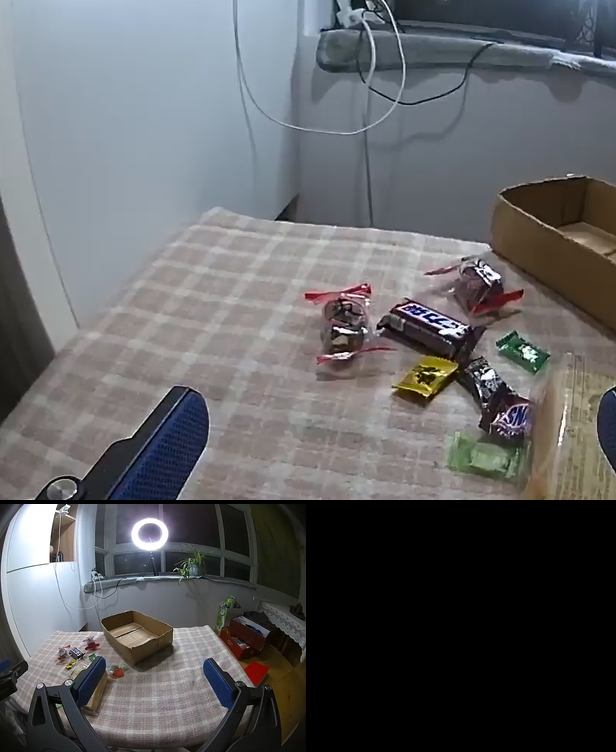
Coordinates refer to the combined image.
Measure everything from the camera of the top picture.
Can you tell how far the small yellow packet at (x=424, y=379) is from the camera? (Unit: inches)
11.4 in
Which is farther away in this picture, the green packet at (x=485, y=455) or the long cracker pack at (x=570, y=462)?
The green packet
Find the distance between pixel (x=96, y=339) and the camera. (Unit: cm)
34.9 cm
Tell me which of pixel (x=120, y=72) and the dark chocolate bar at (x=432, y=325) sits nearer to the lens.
The dark chocolate bar at (x=432, y=325)
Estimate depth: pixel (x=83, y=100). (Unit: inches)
13.8 in
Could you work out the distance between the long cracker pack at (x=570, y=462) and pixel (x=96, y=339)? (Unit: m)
0.342 m
